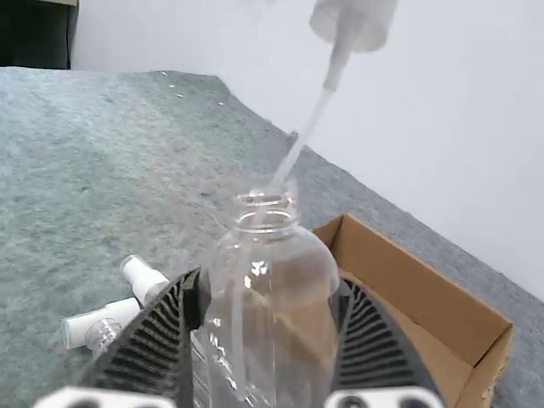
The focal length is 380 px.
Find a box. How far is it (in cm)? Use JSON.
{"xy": [461, 339], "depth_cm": 30.9}
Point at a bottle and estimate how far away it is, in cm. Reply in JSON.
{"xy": [269, 282], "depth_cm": 11.4}
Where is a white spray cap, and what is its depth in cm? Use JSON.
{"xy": [140, 275], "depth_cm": 27.3}
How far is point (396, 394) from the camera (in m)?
0.07
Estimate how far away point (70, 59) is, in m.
1.09
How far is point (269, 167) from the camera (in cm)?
50.9
